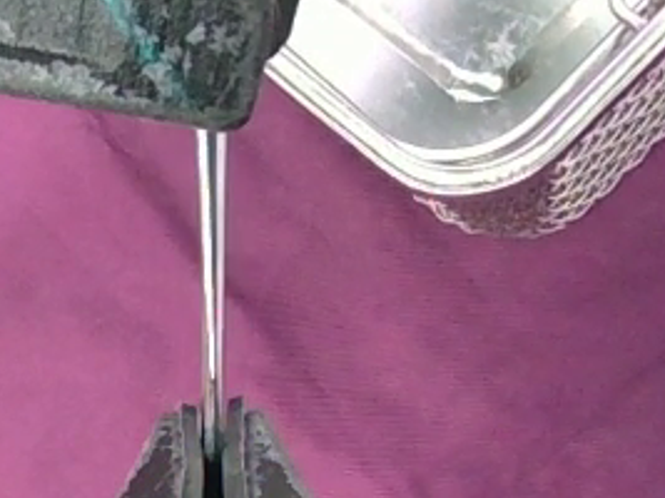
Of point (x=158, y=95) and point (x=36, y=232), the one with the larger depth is point (x=36, y=232).
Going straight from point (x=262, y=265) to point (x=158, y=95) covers 216 millimeters.
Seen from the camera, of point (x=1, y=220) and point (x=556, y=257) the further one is point (x=1, y=220).
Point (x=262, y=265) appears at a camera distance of 310 millimeters.
